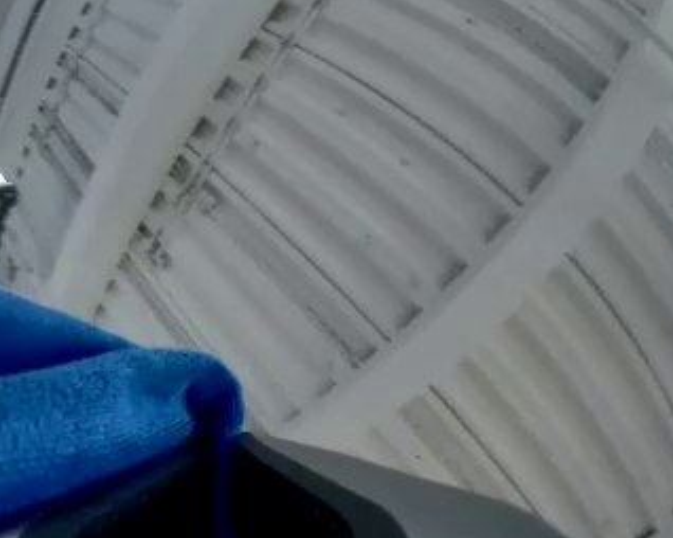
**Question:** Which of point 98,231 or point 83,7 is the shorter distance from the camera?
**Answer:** point 98,231

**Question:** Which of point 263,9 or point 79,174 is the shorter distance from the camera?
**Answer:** point 263,9

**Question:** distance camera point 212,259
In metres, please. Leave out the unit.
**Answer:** 1.59

